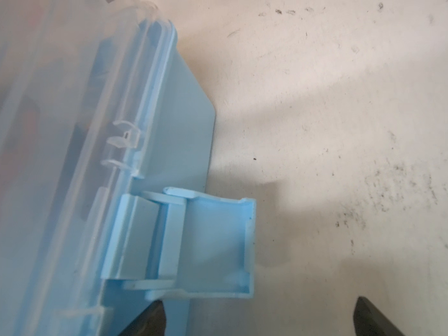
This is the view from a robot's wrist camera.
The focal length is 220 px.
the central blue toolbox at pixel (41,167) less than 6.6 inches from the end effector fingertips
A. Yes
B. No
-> A
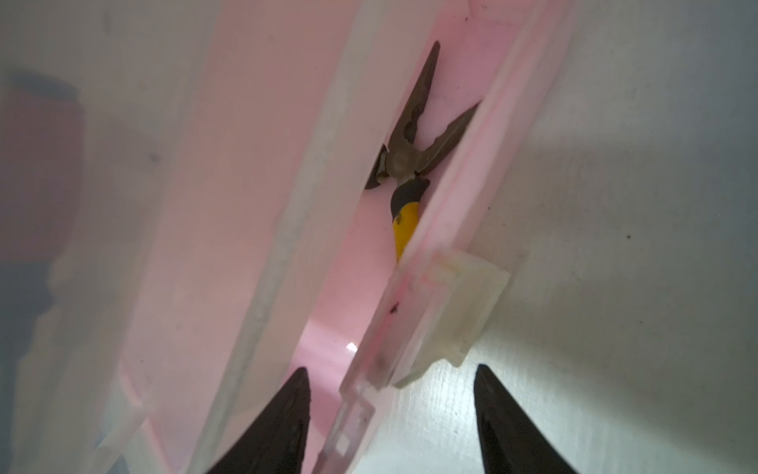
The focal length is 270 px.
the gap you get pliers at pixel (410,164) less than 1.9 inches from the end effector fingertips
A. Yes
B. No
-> B
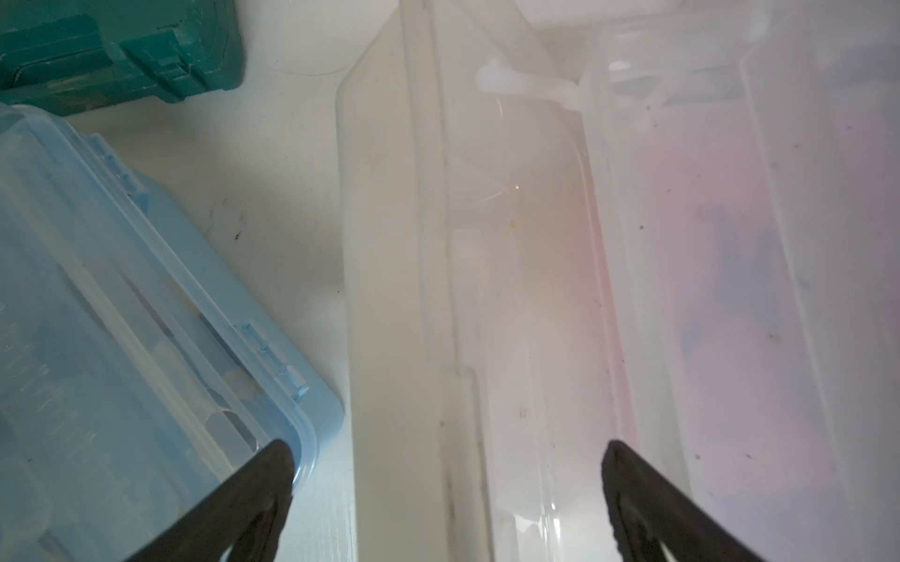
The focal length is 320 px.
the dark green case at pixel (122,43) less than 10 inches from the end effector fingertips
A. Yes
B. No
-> B
